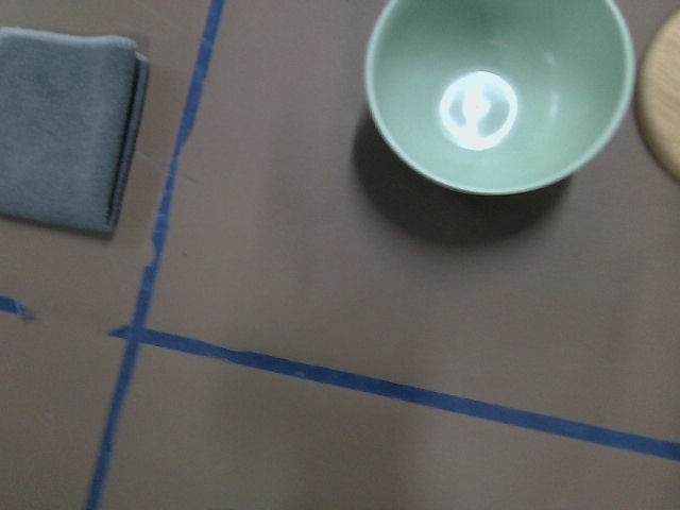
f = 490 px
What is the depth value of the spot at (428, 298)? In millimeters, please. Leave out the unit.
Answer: 299
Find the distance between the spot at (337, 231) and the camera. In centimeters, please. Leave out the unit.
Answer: 30.9
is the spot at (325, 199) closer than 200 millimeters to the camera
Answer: Nope.
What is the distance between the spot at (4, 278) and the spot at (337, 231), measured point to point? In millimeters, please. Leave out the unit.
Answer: 227
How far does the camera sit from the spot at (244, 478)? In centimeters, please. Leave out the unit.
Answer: 30.2
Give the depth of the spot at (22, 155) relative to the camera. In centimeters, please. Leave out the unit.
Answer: 32.4
